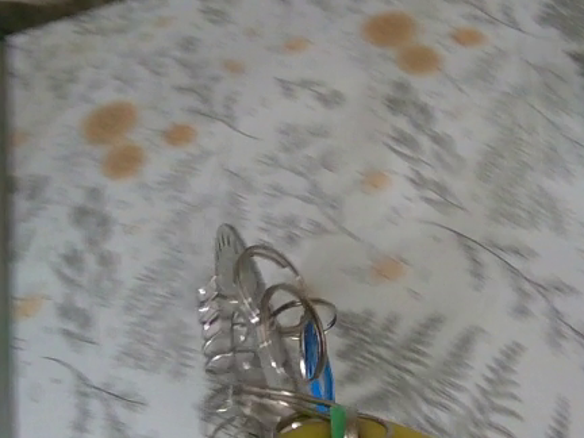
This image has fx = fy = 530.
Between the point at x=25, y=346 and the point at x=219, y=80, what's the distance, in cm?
20.7 centimetres
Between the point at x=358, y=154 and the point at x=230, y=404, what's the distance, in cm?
15.8 centimetres
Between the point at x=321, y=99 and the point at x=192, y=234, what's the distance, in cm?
12.2 centimetres
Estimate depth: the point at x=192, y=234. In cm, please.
30.1 centimetres
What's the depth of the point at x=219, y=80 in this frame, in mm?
376 millimetres
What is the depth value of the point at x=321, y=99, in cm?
34.6 centimetres
